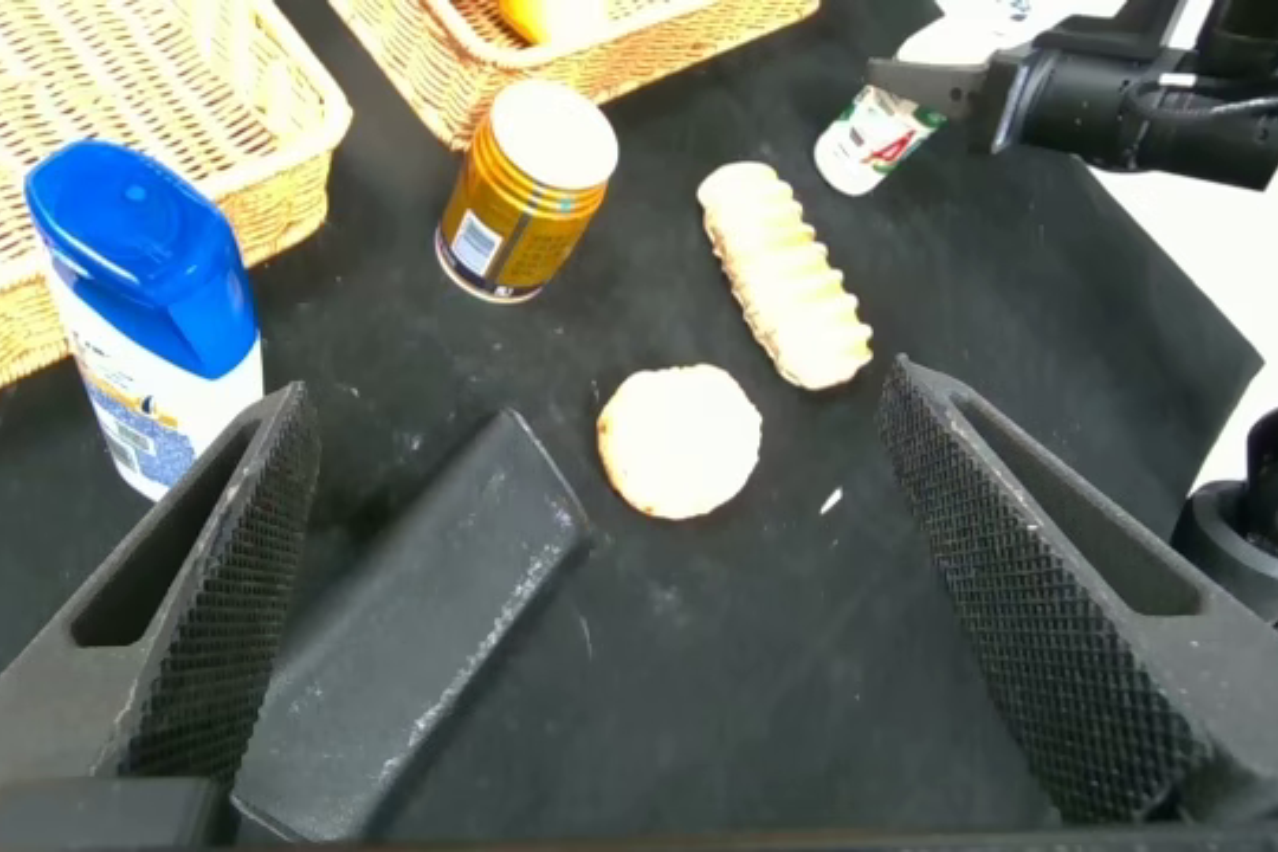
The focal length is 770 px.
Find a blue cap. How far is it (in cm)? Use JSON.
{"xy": [138, 237], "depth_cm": 16.9}
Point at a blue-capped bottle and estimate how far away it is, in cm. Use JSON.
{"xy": [150, 285], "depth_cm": 16.8}
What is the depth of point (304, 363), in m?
0.34
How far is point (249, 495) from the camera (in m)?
0.09
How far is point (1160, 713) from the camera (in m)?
0.07
